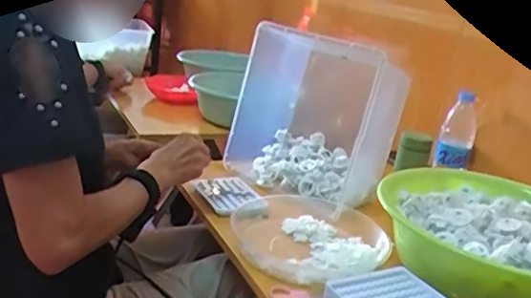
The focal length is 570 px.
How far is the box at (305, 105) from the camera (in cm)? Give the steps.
Edges: (238, 96), (394, 138)
Actual size ≈ 26.5 cm
Apparent size = √((394 − 238)² + (138 − 96)²) = 162 px
Depth = focal length × actual size / apparent size = 570 × 26.5 / 162 = 93.2 cm
